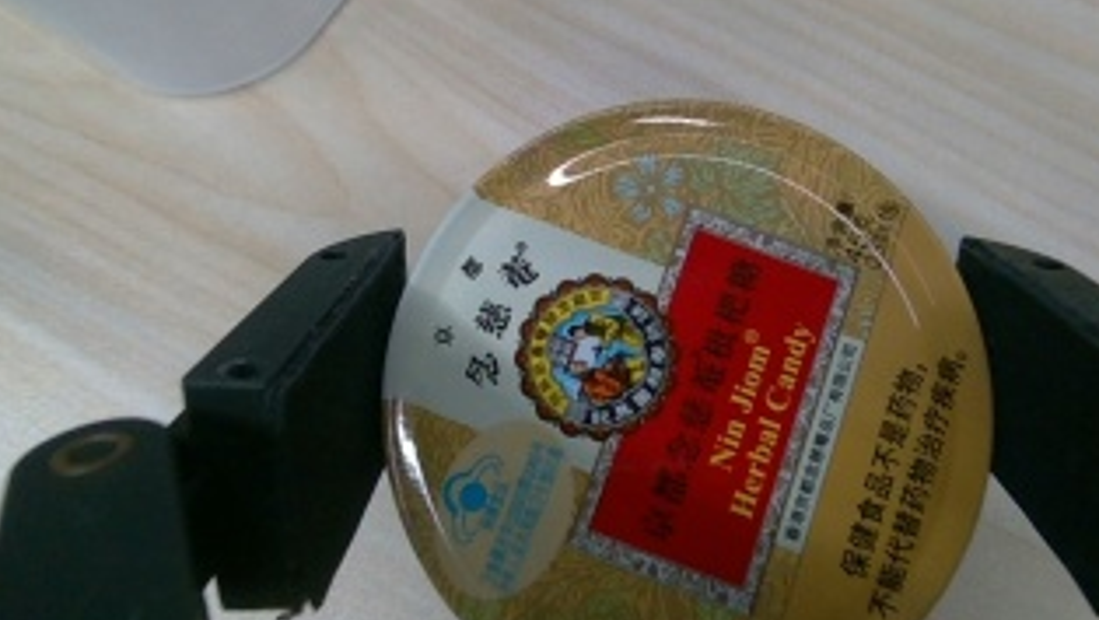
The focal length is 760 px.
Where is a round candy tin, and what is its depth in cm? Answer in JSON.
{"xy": [687, 373], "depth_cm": 7.3}
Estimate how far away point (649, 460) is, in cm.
7.2
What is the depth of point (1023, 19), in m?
0.158
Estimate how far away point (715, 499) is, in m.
0.071
